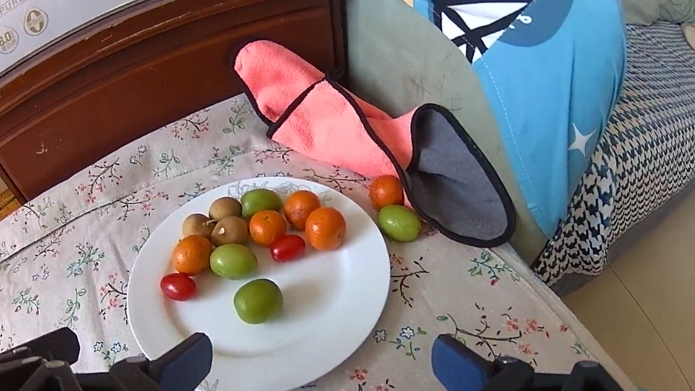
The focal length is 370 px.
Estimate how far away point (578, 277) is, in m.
0.428
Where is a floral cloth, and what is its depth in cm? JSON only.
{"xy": [55, 265], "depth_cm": 31.9}
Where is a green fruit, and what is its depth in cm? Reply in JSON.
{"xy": [258, 301], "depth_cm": 23.9}
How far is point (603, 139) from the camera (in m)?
0.251
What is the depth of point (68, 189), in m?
0.343
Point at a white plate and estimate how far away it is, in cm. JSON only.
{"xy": [336, 292], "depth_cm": 26.8}
